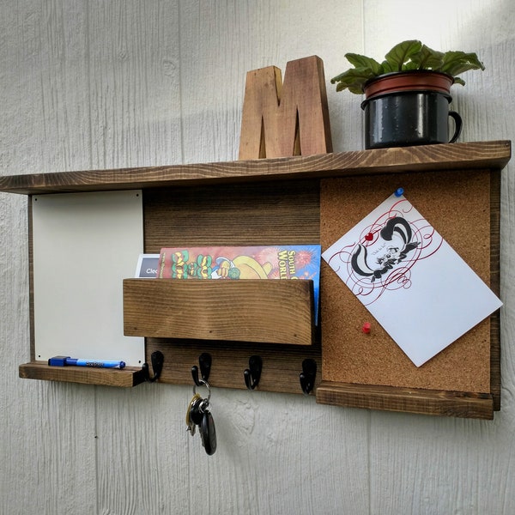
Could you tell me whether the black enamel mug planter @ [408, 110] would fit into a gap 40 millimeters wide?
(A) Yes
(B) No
B

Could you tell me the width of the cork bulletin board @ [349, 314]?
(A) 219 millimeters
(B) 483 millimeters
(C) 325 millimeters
A

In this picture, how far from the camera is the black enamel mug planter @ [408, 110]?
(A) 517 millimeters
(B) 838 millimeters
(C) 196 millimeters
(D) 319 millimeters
B

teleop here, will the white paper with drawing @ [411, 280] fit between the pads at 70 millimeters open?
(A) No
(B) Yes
A

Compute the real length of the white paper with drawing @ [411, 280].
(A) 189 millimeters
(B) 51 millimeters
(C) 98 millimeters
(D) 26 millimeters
A

